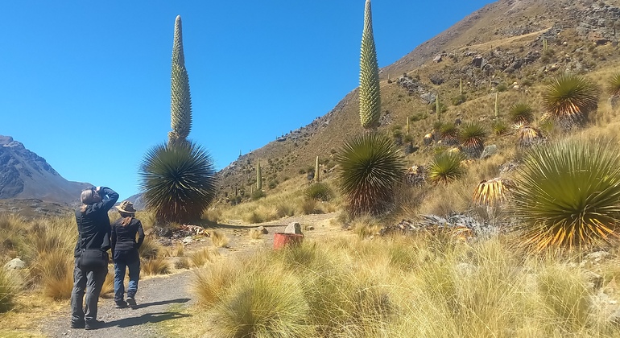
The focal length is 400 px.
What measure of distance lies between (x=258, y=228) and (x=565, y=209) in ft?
39.7

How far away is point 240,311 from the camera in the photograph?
4258mm

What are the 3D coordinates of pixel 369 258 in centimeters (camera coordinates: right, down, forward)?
(89, 133, 592)

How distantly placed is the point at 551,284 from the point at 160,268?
797cm

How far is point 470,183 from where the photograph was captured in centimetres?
1186

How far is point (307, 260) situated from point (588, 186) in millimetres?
4069

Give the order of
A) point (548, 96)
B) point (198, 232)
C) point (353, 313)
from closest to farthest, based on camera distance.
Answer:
point (353, 313) < point (198, 232) < point (548, 96)

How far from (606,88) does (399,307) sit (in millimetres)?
22086

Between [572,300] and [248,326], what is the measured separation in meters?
3.03

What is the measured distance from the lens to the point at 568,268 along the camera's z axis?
396 cm

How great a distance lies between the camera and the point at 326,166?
46.7 metres

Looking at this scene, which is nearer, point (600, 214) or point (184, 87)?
point (600, 214)

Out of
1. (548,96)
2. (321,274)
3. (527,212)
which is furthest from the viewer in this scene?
(548,96)

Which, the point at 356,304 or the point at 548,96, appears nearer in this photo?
the point at 356,304

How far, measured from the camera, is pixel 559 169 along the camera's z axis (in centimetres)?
583

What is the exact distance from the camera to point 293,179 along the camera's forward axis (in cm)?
4888

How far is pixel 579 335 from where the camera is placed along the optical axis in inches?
111

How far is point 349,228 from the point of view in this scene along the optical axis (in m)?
13.1

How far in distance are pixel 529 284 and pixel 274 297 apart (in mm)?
2482

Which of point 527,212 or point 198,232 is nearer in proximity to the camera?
point 527,212

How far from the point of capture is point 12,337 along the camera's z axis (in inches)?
180

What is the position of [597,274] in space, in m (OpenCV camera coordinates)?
(2.87, 1.05, 4.00)

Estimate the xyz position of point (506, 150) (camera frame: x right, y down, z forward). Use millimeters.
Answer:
(8103, -782, 16578)
